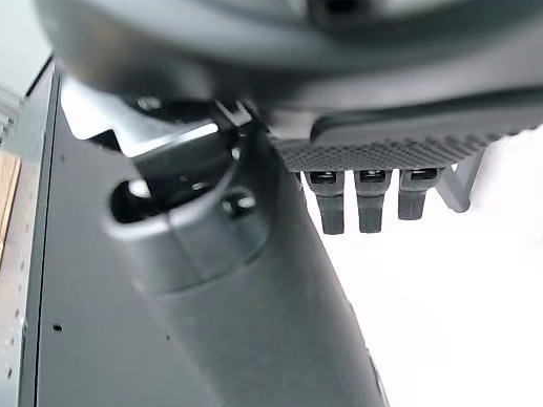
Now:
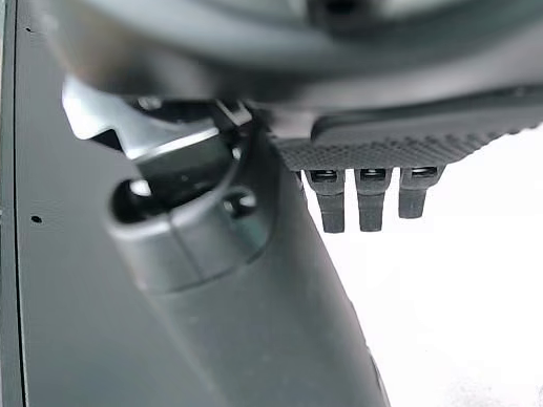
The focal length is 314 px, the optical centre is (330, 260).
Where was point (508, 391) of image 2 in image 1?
out of view
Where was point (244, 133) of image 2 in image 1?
on the gripper
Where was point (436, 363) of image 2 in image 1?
out of view
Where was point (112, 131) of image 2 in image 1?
on the gripper
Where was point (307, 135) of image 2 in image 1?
on the gripper
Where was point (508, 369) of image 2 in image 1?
out of view
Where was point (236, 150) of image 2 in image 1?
on the gripper
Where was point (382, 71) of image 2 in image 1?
on the gripper
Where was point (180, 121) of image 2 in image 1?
on the gripper
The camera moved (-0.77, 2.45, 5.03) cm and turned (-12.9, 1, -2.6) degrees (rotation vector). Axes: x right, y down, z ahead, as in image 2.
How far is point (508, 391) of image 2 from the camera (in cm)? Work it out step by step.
Match in image 1: out of view, so can't triangulate
Depth by eye ≈ 45.2 cm
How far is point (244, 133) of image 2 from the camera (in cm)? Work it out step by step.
Match in image 1: it moves with the camera, so can't triangulate
Depth by eye ≈ 5.3 cm
